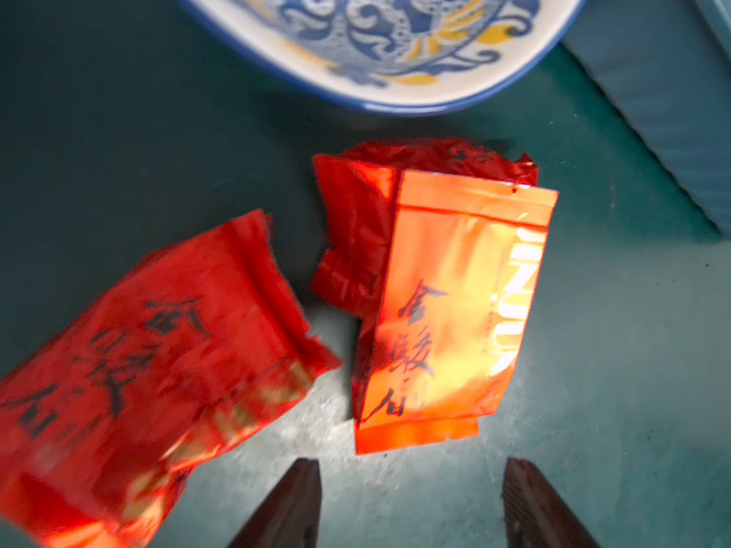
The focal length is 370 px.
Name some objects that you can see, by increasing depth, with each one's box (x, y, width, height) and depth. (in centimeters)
1. red tea packet: [312, 139, 226, 179], 10.3 cm
2. orange tea packet: [352, 170, 206, 284], 12.4 cm

